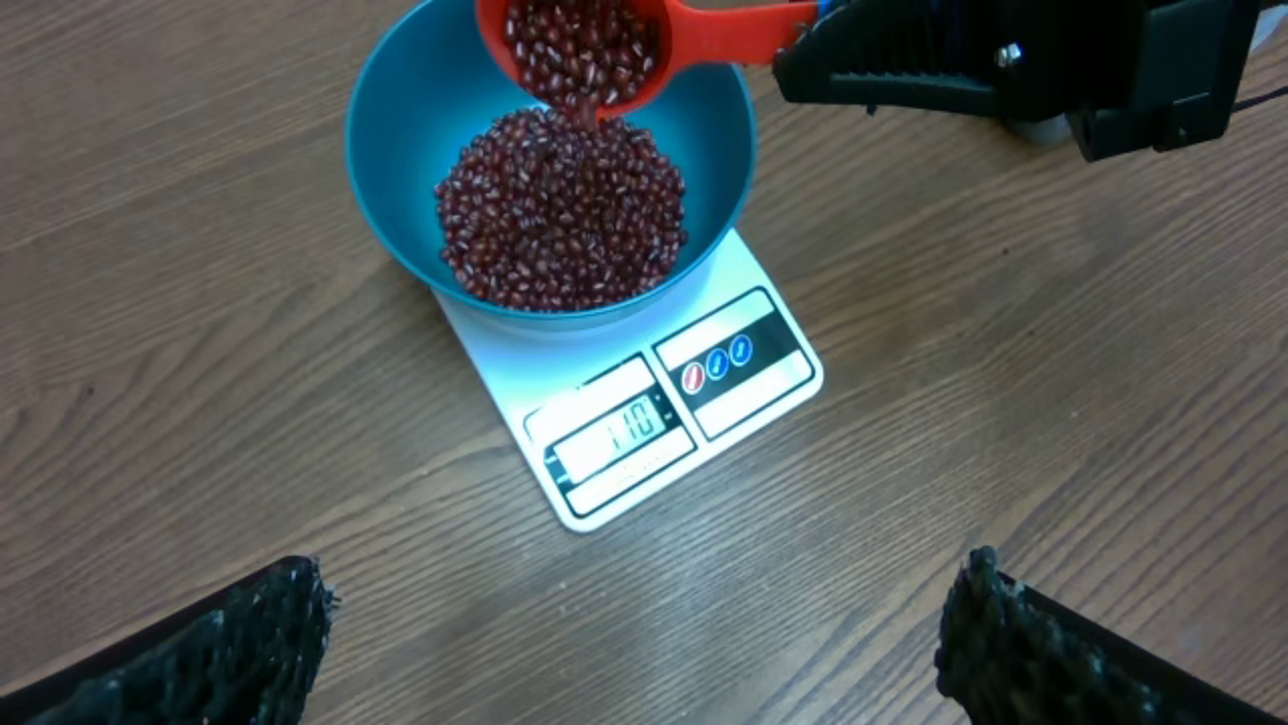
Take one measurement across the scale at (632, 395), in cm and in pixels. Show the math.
Real size ≈ 15.1 cm
Edges: (506, 419), (765, 274)
Size in the image = √((765 − 506)² + (419 − 274)²) = 297 px
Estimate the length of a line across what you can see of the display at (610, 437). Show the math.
Real size ≈ 5.1 cm
Edges: (564, 465), (656, 411)
Size in the image = √((656 − 564)² + (465 − 411)²) = 107 px
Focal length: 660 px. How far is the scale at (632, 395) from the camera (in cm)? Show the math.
Distance from the camera = focal length × real size ÷ size in the image = 660 × 15.1 ÷ 297 = 33.6 cm
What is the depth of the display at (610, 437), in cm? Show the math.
Distance from the camera = focal length × real size ÷ size in the image = 660 × 5.1 ÷ 107 = 31.5 cm
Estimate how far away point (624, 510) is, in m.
0.312
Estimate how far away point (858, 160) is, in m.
0.391
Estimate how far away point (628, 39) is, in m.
0.205
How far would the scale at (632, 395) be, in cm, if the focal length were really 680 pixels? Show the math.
Distance from the camera = focal length × real size ÷ size in the image = 680 × 15.1 ÷ 297 = 34.6 cm
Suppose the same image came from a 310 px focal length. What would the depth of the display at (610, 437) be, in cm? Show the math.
Distance from the camera = focal length × real size ÷ size in the image = 310 × 5.1 ÷ 107 = 14.8 cm
